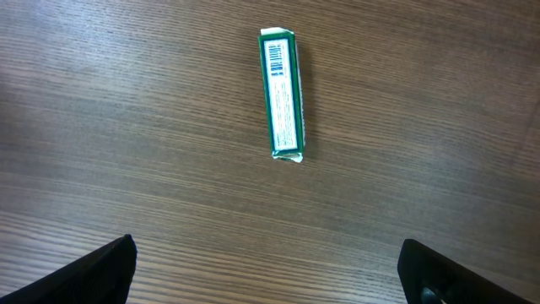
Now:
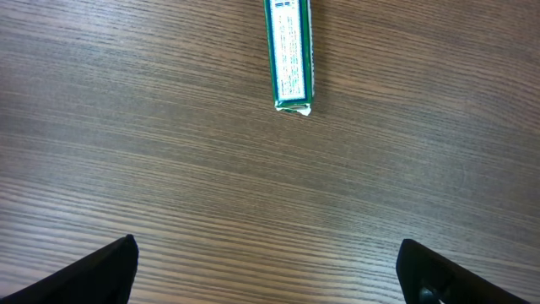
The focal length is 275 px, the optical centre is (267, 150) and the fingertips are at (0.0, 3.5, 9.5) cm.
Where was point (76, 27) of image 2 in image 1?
[104, 88]
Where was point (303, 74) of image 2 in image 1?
[295, 128]
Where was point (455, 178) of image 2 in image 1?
[433, 214]
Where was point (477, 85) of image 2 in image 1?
[443, 134]
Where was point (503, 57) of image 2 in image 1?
[462, 110]
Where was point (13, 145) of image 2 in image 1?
[38, 188]
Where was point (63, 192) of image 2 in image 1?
[80, 229]
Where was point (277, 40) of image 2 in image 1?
[273, 102]
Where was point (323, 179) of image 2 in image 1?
[316, 216]
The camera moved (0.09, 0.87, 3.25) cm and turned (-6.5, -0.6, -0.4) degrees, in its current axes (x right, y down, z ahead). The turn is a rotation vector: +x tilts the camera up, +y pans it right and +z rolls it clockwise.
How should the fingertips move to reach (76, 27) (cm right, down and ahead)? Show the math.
Same point in image 1: (104, 88)
Lens distortion: small
Corrected for the turn = (104, 88) rotated by (6.5, 0.6, 0.4) degrees = (103, 54)
Disparity in x = 103 - 76 = 27 px
Pixels from centre = 103 - 267 = -164 px
Depth = (focal length * move right - pixels from centre * move ahead) / disparity = (275 * 0.09 - (-164) * 3.25) / 27 = (24.75 - (-533)) / 27 = 557.75 / 27 = 20.7 cm
Right of the camera: about -14.6 cm
Down from the camera: about -9.4 cm
From the fingertips = (right, down, depth) - fingertips = (-14.6, -9.4, 20.7) - (0.0, 3.5, 9.5) = (-14.6, -12.9, 11.2) cm
Would the fingertips close on that exact spot? no
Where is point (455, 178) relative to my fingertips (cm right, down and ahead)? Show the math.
Same point in image 1: (433, 214)
Lens distortion: small
Corrected for the turn = (433, 214) rotated by (6.5, 0.6, 0.4) degrees = (433, 183)
Disparity in x = 433 - 455 = -22 px
Pixels from centre = 433 - 267 = 166 px
Depth = (focal length * move right - pixels from centre * move ahead) / disparity = (275 * 0.09 - 166 * 3.25) / (-22) = (24.75 - 539.5) / (-22) = -514.75 / (-22) = 23.4 cm
Right of the camera: about 16.2 cm
Down from the camera: about 2.4 cm
From the fingertips = (right, down, depth) - fingertips = (16.2, 2.4, 23.4) - (0.0, 3.5, 9.5) = (16.2, -1.1, 13.9) cm
Would the fingertips close on that exact spot? no
